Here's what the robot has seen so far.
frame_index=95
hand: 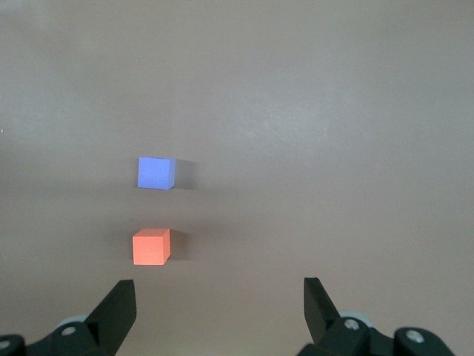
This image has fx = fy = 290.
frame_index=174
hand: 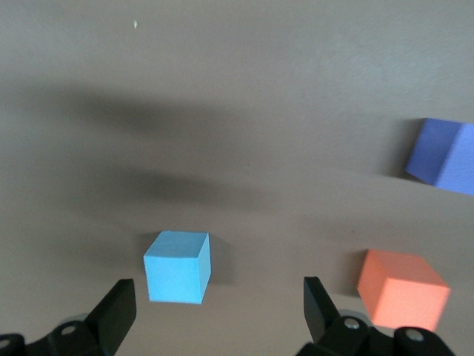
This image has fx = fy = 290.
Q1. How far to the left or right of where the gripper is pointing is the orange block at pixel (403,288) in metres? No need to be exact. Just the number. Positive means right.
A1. 0.18

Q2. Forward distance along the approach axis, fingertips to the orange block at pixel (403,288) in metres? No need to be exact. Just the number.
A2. 0.12

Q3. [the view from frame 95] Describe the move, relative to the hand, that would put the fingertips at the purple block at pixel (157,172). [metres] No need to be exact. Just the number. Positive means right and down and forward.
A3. [-0.14, -0.03, 0.40]

